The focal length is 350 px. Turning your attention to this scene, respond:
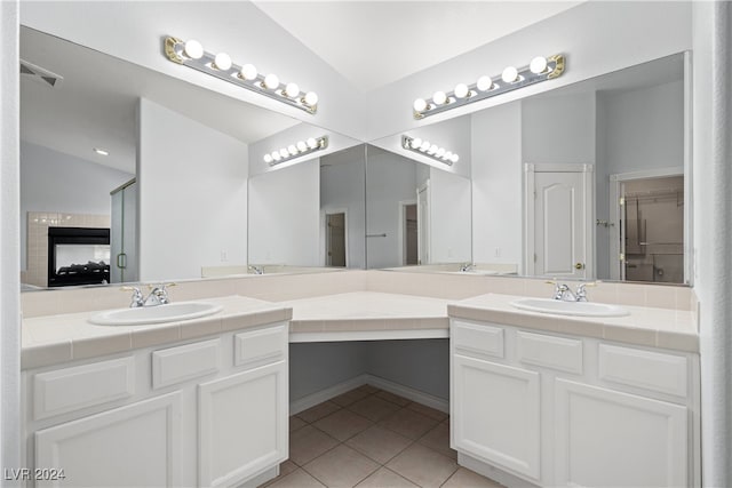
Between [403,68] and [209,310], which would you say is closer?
[209,310]

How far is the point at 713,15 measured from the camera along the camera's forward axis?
49 cm

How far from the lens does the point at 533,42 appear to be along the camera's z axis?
2.02 meters

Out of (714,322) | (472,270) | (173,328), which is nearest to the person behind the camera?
(714,322)

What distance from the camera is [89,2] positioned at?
1490 mm

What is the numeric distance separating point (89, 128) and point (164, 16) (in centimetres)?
66

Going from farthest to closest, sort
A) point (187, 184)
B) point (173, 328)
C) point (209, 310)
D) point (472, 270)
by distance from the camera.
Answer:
point (472, 270) → point (187, 184) → point (209, 310) → point (173, 328)

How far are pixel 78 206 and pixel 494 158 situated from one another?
221 cm

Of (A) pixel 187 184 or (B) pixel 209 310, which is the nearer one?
(B) pixel 209 310

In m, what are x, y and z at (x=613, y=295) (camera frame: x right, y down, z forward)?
(1.23, 0.26, 1.73)

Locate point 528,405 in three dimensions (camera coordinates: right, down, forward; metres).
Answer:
(0.68, 0.67, 1.46)

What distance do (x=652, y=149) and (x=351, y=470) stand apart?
2168mm

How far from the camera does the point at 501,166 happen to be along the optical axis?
213cm

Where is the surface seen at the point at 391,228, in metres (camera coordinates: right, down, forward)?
(0.20, -0.13, 2.72)

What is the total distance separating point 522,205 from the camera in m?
2.04

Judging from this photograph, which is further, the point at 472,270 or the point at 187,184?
the point at 472,270

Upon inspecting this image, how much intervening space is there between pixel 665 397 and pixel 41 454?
6.39 ft

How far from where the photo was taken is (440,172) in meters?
2.47

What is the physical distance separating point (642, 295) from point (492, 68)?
1.54m

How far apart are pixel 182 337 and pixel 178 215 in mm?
808

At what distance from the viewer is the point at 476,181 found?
2256 millimetres

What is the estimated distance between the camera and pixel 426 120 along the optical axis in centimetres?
251

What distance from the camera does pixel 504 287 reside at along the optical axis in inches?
81.5
